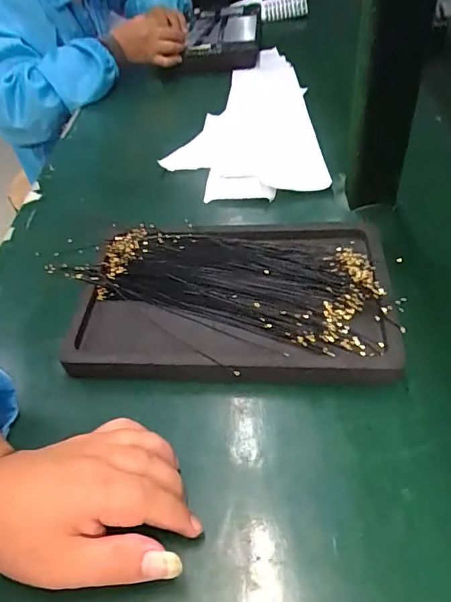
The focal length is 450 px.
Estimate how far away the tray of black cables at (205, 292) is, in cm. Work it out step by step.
Endpoints: (50, 270), (388, 270)
Real span ~ 27.5 cm
Apparent span = 388 - 50 = 338 px
Depth = focal length * real span / apparent span = 450 * 27.5 / 338 = 36.6 cm
